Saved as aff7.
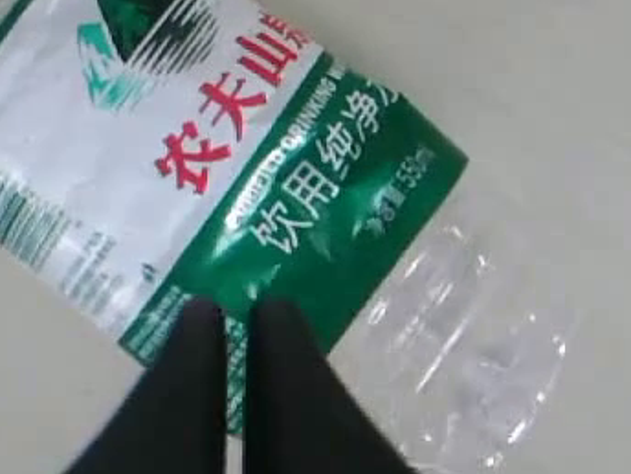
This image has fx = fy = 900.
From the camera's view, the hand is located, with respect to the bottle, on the right.
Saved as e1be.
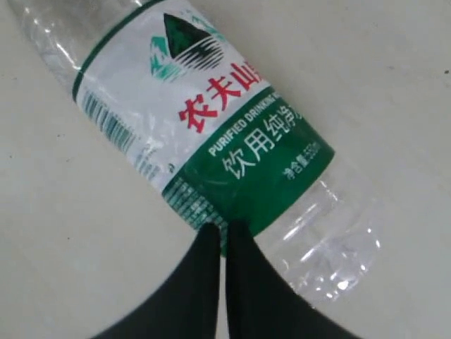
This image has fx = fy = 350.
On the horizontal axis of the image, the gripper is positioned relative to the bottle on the left.
